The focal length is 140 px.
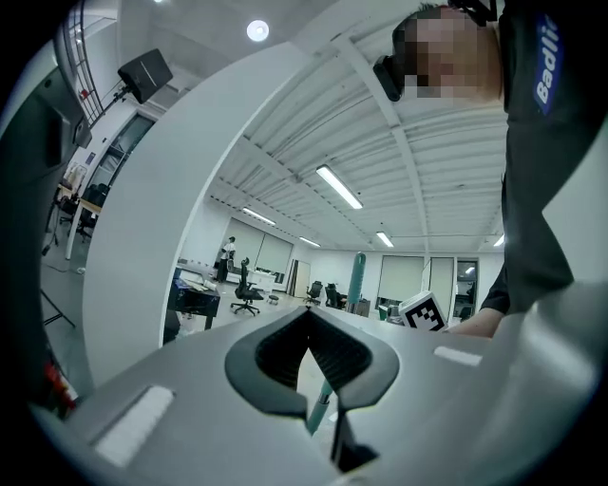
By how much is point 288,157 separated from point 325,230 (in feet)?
10.504

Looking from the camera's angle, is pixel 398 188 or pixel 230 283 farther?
pixel 230 283

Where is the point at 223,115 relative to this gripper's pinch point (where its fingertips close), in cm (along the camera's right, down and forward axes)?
(-28.4, -46.8, 23.9)

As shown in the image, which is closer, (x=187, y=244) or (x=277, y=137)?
(x=277, y=137)

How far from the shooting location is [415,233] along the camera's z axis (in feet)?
11.420

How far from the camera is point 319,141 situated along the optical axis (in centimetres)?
178.1

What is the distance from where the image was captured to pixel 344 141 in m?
1.683

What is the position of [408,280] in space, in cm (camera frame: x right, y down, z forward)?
(351.8, 144.9, 421.6)

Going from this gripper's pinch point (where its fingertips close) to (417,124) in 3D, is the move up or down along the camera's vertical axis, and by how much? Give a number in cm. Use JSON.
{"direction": "up", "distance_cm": 115.2}

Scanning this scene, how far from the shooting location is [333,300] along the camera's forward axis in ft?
13.512

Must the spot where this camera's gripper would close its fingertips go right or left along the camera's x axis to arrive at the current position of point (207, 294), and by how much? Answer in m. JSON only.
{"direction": "left", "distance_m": 0.637}

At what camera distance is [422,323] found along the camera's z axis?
0.155m

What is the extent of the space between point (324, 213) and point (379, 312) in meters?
3.676

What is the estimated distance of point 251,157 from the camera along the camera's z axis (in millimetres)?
2080

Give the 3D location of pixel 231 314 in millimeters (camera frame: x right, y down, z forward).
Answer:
(-1463, 1497, 2424)

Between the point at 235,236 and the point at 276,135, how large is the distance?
3.957 meters

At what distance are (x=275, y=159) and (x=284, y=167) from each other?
0.210 metres

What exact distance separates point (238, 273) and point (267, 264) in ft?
3.951

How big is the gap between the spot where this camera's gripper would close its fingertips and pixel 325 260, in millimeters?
5626

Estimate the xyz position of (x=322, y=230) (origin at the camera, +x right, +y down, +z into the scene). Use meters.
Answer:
(0.604, -0.310, 5.162)

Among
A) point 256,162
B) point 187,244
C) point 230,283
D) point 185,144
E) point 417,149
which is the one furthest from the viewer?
point 230,283

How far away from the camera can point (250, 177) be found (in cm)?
306.1

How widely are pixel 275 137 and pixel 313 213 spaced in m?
2.409

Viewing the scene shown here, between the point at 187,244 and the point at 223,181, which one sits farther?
the point at 187,244

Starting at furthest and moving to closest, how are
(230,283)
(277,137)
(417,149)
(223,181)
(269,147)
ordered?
1. (230,283)
2. (223,181)
3. (269,147)
4. (277,137)
5. (417,149)

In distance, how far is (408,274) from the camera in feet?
13.944

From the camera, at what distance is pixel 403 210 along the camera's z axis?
273.3 cm
